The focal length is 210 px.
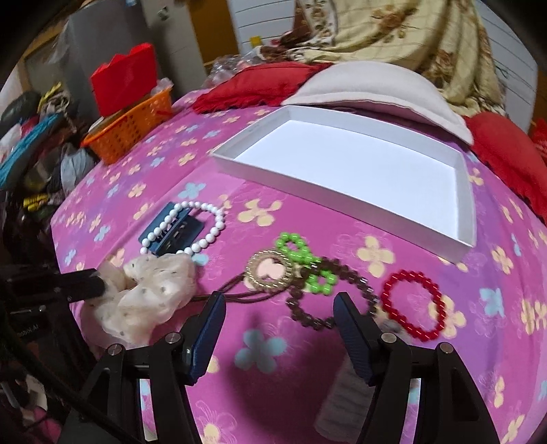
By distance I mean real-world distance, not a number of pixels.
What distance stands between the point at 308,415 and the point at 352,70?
0.579 metres

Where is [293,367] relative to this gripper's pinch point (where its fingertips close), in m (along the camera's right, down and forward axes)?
(0.012, 0.056, 0.007)

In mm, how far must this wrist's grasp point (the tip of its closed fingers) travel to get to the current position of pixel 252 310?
48

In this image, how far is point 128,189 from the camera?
331 mm

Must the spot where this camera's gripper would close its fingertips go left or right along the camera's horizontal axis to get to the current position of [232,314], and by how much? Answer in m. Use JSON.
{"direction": "left", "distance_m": 0.037}

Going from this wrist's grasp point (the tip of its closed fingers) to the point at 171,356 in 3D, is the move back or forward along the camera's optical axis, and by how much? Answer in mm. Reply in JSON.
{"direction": "back", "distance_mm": 66}

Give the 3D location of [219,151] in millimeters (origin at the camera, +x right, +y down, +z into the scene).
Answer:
(-82, -133, 278)

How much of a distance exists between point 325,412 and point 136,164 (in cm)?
55.0

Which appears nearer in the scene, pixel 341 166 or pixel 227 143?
pixel 341 166

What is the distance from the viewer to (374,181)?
236 mm

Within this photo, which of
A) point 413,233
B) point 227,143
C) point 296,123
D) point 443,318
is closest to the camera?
point 443,318

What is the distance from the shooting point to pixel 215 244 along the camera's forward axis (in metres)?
0.215

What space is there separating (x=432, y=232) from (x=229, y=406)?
0.223 m

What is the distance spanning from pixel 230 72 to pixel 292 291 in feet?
3.271

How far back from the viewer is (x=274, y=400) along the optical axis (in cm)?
12.2

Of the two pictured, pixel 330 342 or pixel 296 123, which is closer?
pixel 330 342

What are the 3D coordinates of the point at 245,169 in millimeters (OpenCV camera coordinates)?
(-37, -91, 247)

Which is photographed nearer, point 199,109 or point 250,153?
point 250,153

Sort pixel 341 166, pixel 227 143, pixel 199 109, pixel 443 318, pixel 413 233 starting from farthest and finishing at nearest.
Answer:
pixel 199 109, pixel 227 143, pixel 341 166, pixel 413 233, pixel 443 318

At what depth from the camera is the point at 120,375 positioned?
0.157 feet

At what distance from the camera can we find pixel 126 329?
0.116 m

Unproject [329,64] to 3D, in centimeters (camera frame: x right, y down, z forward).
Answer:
(14.7, -48.8, 41.0)

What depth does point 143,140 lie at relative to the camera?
46.9cm

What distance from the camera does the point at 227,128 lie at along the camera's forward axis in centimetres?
40.0

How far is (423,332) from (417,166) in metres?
0.239

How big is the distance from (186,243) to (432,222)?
0.907 feet

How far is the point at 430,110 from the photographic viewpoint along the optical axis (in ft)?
0.877
